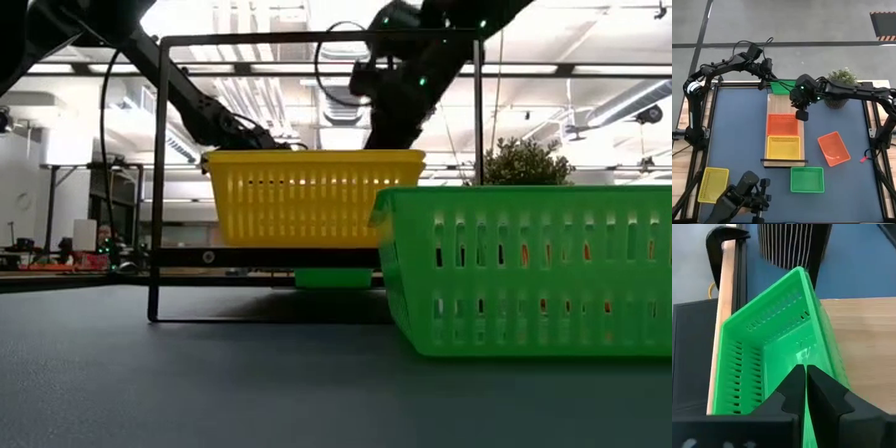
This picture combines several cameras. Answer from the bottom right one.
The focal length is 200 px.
Please check if the fingers are aligned to the green basket at x=774, y=342 within 0.02 metres. Reply YES or NO. NO
Give the along-axis distance from the fingertip plane to the green basket at x=774, y=342. Answer in metres. No need to be exact. Leave out the unit. 0.10
